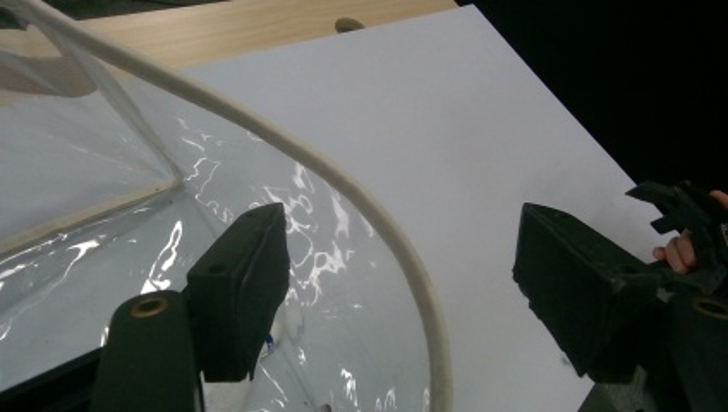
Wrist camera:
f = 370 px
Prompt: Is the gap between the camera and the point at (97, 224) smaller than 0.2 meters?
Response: No

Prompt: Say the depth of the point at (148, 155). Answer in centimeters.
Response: Roughly 32.0 centimeters

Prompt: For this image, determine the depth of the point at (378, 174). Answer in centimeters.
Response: Roughly 40.2 centimeters

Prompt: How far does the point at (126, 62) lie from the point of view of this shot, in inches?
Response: Roughly 5.0 inches

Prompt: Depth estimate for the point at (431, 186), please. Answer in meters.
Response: Roughly 0.422 meters

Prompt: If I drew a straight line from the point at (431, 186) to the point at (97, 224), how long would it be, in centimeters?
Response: Roughly 31.5 centimeters

